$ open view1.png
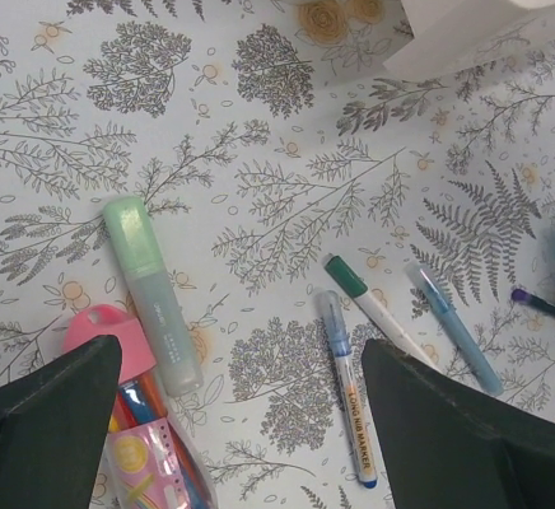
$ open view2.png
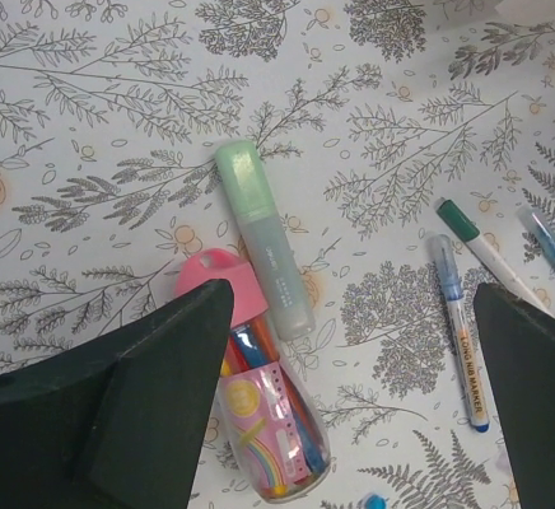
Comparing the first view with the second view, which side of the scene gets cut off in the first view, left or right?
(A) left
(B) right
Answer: (A)
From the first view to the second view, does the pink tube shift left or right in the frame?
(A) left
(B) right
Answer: (B)
